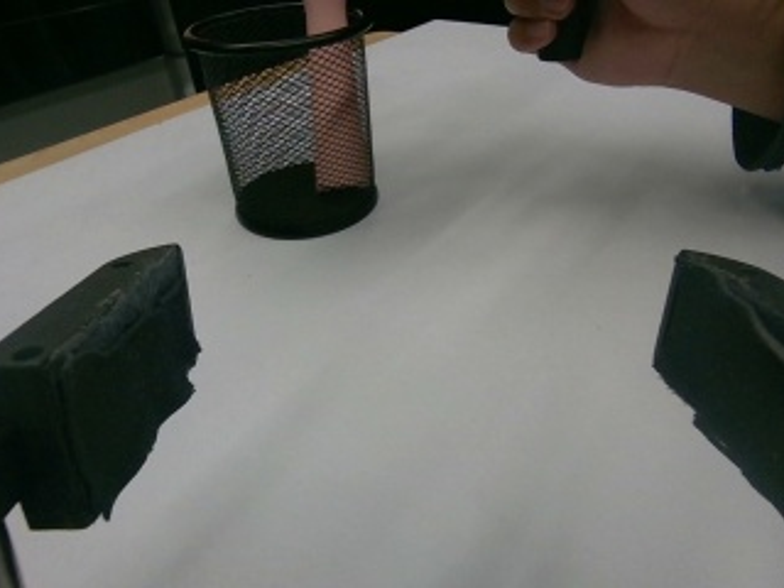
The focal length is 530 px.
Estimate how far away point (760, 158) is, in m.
0.27
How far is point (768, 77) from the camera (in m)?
0.24
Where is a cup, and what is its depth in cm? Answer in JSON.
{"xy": [285, 74], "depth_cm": 23.3}
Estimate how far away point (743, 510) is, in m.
0.15
